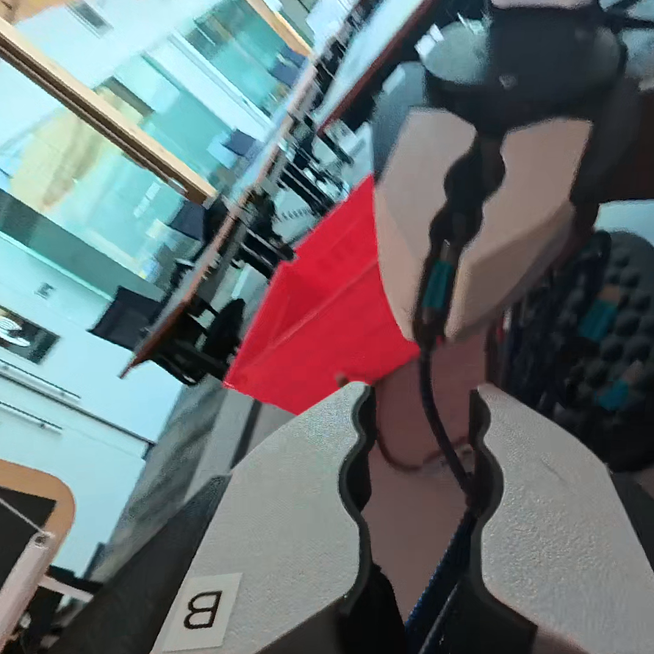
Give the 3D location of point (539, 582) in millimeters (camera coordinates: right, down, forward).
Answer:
(31, 37, 61)

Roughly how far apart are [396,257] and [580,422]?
15.2 centimetres

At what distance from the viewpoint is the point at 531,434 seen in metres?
0.095

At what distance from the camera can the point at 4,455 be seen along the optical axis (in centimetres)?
466.8

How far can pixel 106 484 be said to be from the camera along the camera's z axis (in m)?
4.902

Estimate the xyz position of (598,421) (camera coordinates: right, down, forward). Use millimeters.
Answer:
(137, 47, 222)

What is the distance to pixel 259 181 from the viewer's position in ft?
11.587

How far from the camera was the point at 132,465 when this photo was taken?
5155mm

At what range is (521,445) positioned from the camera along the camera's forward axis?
0.301 feet

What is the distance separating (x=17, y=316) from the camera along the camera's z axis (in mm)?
5485

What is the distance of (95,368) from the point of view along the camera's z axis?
558.1 cm

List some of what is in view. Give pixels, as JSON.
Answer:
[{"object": "black cable", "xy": [441, 436]}]
